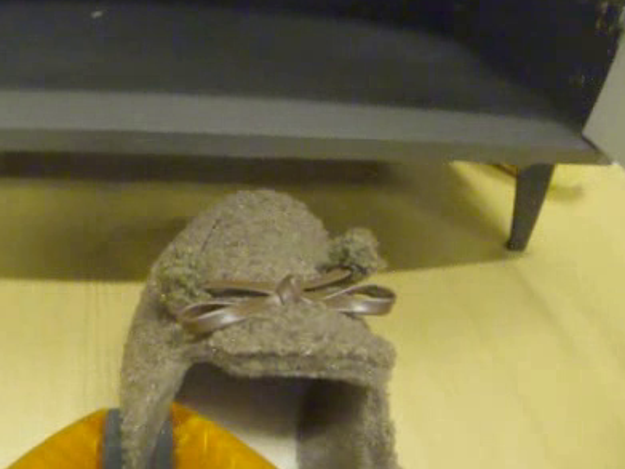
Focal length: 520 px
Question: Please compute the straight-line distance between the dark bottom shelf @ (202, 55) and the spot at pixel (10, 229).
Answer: around 16.9 cm

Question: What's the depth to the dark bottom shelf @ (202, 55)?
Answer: around 26.4 cm

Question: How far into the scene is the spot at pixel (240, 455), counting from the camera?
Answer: around 12.6 cm

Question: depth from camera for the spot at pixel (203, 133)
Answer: around 20.8 cm

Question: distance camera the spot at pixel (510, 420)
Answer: around 27.6 cm

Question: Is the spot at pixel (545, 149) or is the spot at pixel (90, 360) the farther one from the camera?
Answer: the spot at pixel (545, 149)

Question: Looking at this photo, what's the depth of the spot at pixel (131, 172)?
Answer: around 34.3 cm

